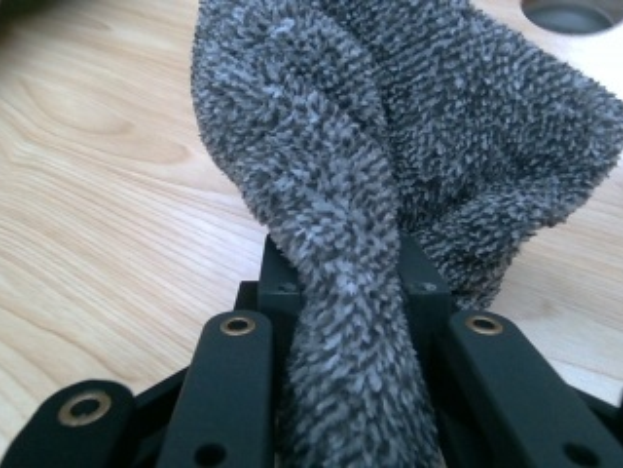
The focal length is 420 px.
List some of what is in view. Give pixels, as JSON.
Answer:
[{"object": "cloth", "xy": [396, 155]}]

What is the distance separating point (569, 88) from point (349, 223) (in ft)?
0.189

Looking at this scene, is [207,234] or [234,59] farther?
[207,234]

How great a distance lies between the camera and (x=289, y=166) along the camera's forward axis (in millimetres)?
85

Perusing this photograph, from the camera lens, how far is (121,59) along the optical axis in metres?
0.250

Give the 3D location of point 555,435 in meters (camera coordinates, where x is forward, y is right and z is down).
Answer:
(0.050, 0.029, 0.024)

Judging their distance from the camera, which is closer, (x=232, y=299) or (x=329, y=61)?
(x=329, y=61)

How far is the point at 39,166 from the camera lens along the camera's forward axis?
0.711ft

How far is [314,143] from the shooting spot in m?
0.086

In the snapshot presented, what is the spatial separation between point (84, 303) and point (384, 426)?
0.155 m

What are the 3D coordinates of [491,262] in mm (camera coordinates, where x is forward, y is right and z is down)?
(99, 42, 7)

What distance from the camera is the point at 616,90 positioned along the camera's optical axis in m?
0.188

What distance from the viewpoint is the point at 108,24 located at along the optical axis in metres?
0.270

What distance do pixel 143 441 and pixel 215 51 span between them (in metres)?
0.077

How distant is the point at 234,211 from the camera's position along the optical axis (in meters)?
0.186

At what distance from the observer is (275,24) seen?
9.1 centimetres

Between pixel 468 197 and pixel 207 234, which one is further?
pixel 207 234

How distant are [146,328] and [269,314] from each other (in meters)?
0.107
